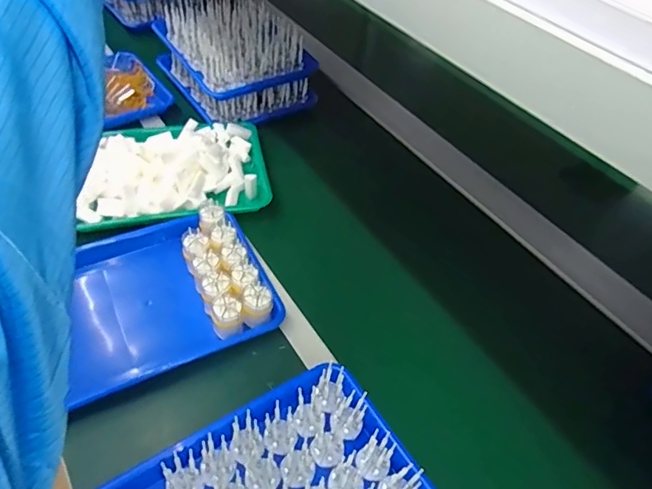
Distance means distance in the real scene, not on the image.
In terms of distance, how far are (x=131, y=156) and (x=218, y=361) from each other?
380 mm

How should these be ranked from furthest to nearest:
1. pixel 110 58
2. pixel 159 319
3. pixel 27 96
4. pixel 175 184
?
1. pixel 110 58
2. pixel 175 184
3. pixel 159 319
4. pixel 27 96

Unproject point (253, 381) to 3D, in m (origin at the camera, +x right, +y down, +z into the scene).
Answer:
(-0.098, 0.186, 0.639)

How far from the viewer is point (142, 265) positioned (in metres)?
0.71

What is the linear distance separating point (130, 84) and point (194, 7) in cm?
22.1

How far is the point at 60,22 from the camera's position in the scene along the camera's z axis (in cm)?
25.1

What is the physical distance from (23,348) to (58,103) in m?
0.13

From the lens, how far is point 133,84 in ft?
3.26

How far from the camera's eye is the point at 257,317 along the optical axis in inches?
24.71

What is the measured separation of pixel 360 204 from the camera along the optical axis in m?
1.23

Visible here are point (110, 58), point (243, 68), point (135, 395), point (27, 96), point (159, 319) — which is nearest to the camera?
point (27, 96)

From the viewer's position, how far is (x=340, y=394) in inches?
21.92

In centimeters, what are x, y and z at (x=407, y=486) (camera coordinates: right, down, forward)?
(8.5, 25.2, 48.9)

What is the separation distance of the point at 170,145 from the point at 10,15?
0.63 meters

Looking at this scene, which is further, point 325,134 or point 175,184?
point 325,134

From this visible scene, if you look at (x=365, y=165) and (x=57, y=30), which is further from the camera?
(x=365, y=165)

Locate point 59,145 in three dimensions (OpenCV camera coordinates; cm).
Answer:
(-14.4, -5.3, 25.7)

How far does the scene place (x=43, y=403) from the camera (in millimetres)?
244

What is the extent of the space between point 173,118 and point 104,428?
618 mm

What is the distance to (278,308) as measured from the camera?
2.141 ft

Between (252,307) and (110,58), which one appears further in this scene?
(110,58)

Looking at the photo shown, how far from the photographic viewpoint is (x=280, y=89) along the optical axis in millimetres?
992

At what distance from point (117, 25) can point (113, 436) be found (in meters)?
1.02
